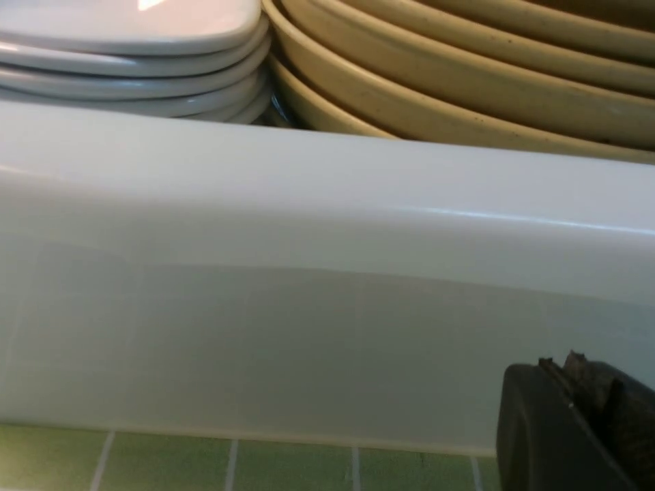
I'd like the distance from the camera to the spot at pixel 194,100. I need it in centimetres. About 20.8 cm.
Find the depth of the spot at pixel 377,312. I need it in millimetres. It's about 169 mm away.
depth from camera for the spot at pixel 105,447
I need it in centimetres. About 22.9 cm.
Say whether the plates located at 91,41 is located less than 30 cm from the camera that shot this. yes
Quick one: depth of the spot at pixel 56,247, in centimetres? Close to 15.1 cm.
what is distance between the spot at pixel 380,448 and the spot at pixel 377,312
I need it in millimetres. Approximately 94 mm.
